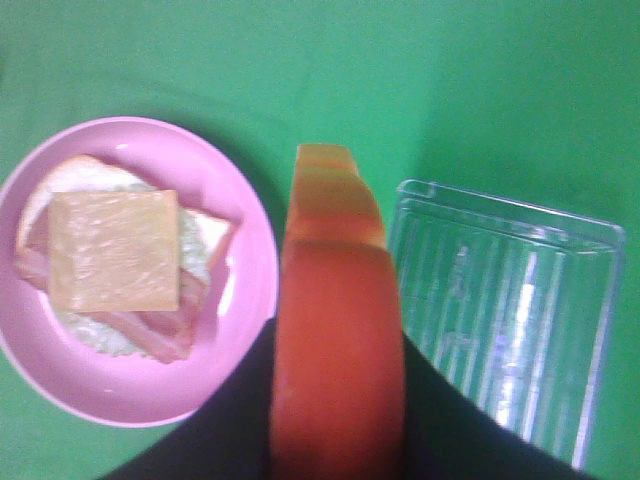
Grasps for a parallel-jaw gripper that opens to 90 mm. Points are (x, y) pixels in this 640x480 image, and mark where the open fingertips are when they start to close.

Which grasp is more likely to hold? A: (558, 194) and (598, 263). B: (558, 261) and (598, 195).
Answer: B

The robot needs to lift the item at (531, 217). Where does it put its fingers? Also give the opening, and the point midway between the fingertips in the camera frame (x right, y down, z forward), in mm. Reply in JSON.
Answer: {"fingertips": [[514, 249], [589, 189]], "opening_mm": 62, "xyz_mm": [153, -2, 333]}

